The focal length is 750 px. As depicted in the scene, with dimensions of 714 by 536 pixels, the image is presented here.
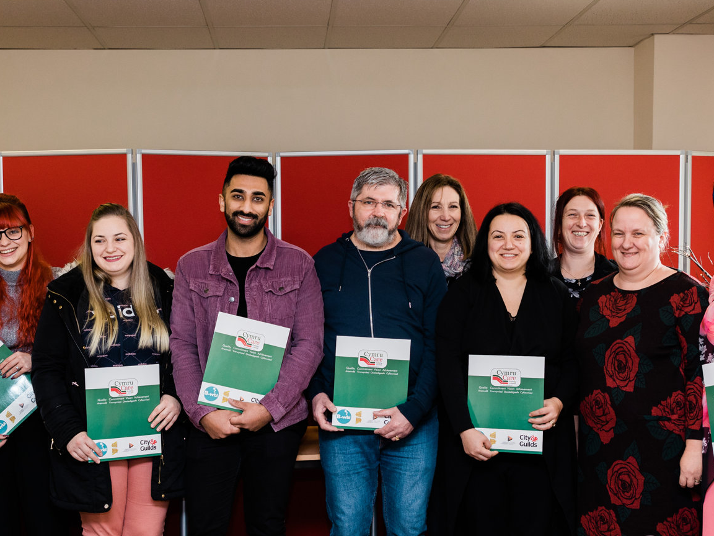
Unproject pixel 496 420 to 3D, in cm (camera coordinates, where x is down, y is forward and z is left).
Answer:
(55, 276, -50)

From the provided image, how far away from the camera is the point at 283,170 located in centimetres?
415

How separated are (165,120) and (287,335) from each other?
3729 mm

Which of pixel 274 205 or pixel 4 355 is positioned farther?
pixel 274 205

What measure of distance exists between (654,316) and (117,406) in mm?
1890

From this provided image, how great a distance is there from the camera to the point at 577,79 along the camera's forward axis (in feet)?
20.7

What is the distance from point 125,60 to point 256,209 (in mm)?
3638

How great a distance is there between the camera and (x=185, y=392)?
2.69 m

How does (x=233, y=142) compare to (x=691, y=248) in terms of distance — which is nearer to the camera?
(x=691, y=248)

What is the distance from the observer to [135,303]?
8.99 feet

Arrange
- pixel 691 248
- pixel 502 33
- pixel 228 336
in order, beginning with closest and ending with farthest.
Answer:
pixel 228 336 < pixel 691 248 < pixel 502 33

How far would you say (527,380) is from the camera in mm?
2752

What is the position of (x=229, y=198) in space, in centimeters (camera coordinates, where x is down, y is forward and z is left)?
(-26, 282, 49)

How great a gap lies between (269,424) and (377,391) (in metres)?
0.42

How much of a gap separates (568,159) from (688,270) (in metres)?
1.13

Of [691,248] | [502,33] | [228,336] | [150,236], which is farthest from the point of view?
[502,33]

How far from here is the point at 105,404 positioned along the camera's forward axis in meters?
2.59

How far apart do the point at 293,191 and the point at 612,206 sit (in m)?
1.92

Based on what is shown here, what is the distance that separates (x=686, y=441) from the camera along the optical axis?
263 centimetres

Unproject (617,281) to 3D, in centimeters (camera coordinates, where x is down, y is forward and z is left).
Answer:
(6, 283, -92)

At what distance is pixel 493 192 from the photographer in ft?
14.7

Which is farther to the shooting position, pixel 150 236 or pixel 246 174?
pixel 150 236

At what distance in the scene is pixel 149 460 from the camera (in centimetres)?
272
